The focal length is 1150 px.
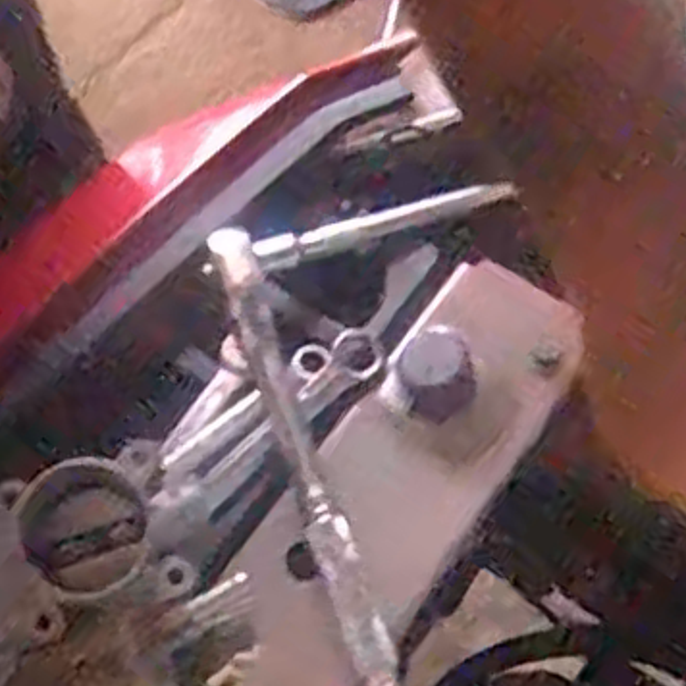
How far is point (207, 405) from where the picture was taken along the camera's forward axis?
49.0 cm

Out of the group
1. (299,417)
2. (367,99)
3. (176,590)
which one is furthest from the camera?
(367,99)

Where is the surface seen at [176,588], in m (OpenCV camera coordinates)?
(-0.059, 0.087, 0.412)

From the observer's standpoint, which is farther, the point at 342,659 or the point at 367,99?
the point at 367,99

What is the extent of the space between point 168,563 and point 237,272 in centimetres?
12.5

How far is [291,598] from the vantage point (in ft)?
1.465

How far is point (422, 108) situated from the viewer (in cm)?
53.6

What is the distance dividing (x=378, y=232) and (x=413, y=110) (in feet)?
0.217

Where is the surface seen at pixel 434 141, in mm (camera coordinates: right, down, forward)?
(42, -93, 531)

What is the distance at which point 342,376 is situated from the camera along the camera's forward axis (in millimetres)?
484

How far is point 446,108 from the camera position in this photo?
523 mm

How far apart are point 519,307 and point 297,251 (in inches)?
3.81

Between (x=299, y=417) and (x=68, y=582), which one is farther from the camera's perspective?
(x=299, y=417)

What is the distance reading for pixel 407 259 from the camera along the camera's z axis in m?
0.510

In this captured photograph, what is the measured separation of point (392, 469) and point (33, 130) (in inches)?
9.10

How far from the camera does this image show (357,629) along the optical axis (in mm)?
430

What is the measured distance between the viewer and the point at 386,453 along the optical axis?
1.572ft

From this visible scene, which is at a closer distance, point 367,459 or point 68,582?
point 68,582

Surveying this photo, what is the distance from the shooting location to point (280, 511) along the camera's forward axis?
45.3 cm

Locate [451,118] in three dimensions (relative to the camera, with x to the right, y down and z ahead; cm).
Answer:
(4.9, -10.2, 52.3)

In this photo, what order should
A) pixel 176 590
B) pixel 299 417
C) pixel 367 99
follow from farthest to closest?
pixel 367 99 > pixel 299 417 > pixel 176 590

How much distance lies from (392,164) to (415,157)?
0.037 ft

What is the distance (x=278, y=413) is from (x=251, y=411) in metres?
0.024
